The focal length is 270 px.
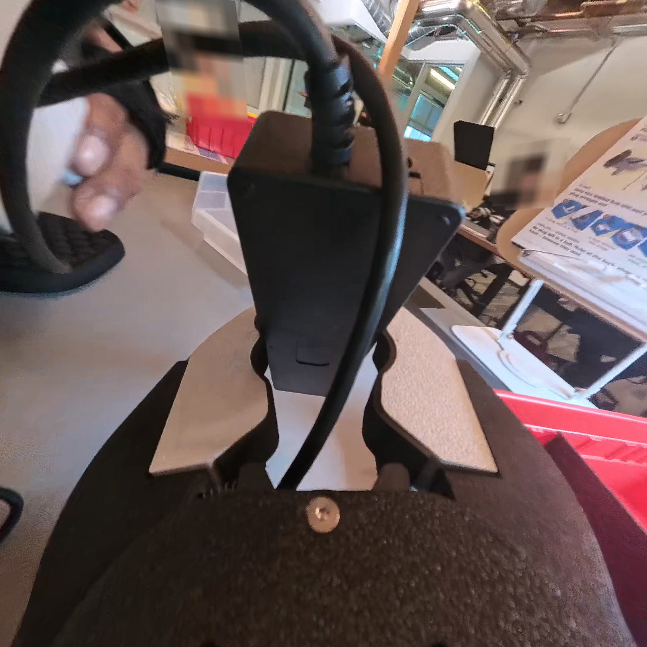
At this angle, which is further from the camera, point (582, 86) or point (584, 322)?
point (582, 86)

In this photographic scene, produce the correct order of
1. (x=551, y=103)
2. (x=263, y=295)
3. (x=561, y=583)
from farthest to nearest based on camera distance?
(x=551, y=103), (x=263, y=295), (x=561, y=583)

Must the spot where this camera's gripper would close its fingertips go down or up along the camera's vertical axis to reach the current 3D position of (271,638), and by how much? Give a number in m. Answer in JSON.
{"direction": "down", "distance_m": 0.051}

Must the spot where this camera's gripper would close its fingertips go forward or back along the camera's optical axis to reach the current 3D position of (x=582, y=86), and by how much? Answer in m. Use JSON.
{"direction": "forward", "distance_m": 3.326}

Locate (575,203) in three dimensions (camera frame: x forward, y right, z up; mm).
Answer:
(390, 361, 172)

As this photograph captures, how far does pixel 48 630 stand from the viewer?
0.040 m

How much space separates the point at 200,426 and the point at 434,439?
0.059 meters

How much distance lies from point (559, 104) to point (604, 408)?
415.7 centimetres

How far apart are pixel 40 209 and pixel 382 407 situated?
1.675ft

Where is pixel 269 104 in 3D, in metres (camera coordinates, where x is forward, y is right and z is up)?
(4.951, -0.993, 3.992)

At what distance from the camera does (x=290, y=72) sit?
447.9cm

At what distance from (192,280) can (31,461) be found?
23.7 centimetres

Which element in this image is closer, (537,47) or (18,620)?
(18,620)

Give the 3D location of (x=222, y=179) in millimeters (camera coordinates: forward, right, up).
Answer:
(417, -156, 222)

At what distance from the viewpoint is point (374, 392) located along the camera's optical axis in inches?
3.12

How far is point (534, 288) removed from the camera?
1.407 ft

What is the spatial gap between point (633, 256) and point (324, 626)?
0.495 m

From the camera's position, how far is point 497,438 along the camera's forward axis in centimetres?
6.7

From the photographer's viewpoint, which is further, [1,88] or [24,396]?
[24,396]

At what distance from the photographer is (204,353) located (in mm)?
94

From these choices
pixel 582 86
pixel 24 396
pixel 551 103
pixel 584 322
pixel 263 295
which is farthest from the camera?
pixel 551 103

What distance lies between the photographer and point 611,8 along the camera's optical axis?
2.648 metres

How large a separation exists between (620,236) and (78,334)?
613 mm

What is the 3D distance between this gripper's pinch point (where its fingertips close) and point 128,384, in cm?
18.0

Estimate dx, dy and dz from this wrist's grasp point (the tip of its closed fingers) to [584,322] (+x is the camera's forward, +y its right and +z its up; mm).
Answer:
(1146, 1243, -4)

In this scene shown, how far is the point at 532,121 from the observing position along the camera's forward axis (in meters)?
3.932

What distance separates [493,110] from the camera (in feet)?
14.195
